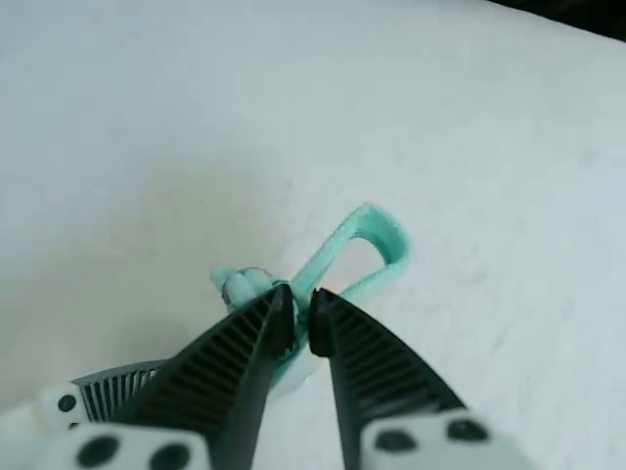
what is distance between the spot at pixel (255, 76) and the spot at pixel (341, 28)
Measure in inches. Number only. 3.4
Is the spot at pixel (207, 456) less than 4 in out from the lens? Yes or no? yes
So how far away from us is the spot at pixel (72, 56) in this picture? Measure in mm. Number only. 385
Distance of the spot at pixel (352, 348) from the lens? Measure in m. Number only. 0.108
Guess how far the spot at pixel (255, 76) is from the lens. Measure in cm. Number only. 37.7
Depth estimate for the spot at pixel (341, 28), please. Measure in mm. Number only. 385
